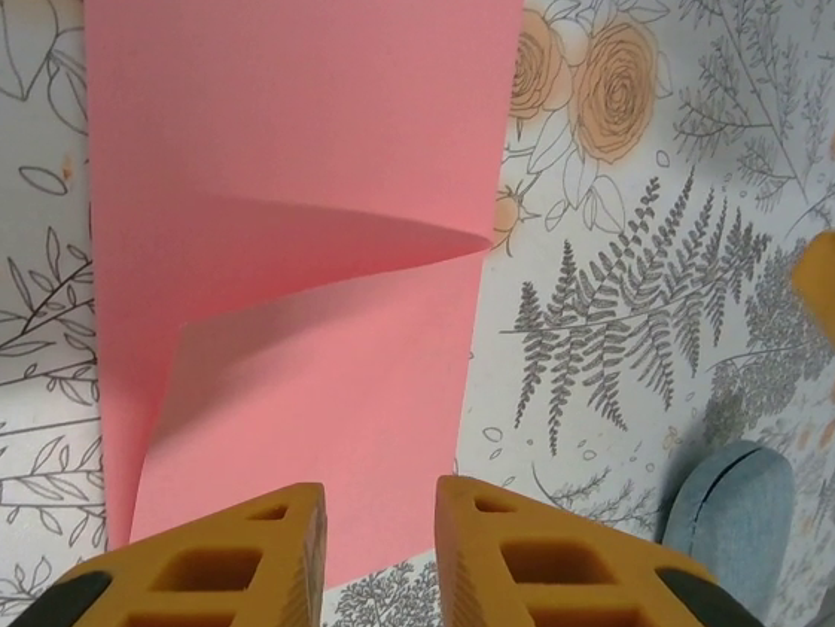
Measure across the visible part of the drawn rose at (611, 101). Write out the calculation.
Real span ≈ 3.9 cm
Edges: (601, 160), (626, 22)
Span in the image = √((626 − 601)² + (160 − 22)²) = 140 px
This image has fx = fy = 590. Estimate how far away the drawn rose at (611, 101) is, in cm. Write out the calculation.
Distance = focal length × real span ÷ span in the image = 590 × 3.9 ÷ 140 = 16.4 cm
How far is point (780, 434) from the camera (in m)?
0.33
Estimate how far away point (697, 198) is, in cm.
21.1
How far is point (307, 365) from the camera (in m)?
0.13
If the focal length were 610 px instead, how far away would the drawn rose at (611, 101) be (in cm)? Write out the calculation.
Distance = focal length × real span ÷ span in the image = 610 × 3.9 ÷ 140 = 17.0 cm
